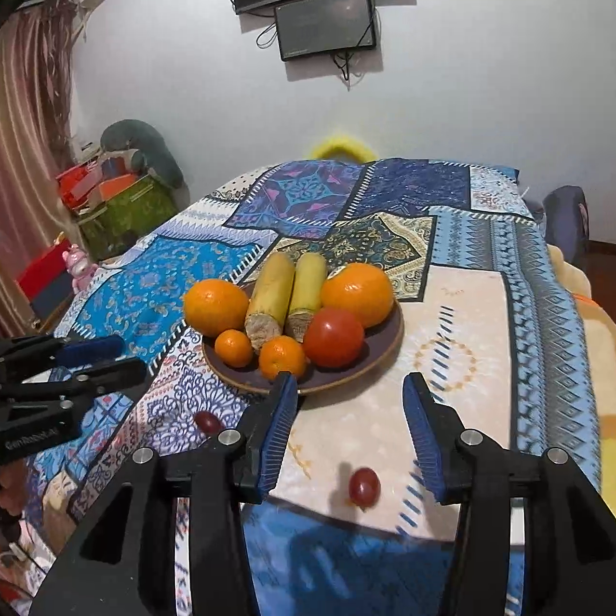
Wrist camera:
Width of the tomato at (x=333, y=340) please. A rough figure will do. around 4 centimeters
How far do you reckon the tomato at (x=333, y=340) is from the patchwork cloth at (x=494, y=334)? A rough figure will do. around 15 centimeters
